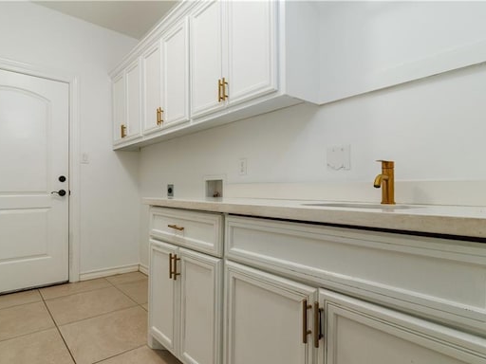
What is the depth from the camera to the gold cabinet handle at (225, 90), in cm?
155.2
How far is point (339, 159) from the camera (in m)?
1.353
